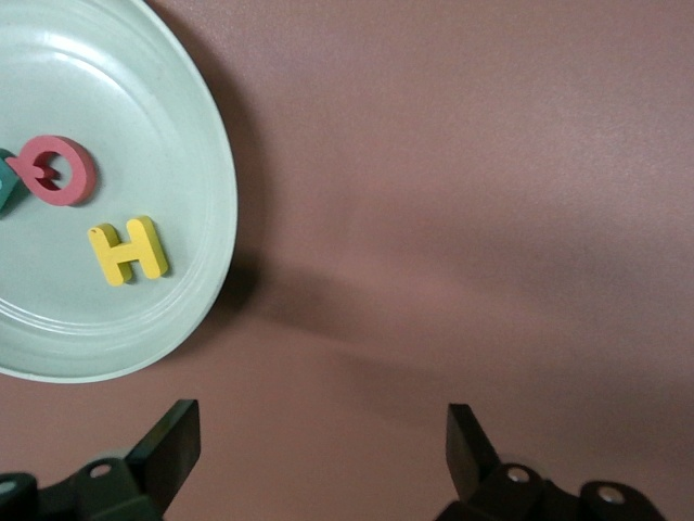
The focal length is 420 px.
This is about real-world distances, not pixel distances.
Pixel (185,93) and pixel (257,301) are 10.6 centimeters apart.
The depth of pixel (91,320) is 22.7 centimeters.
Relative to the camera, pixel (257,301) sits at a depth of 22.5 centimeters.
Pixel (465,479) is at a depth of 12.4 centimeters.
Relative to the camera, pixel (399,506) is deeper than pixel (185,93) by 8.0 centimeters.
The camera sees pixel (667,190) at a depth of 19.8 centimeters.
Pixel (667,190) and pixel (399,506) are 23.3 centimeters apart.
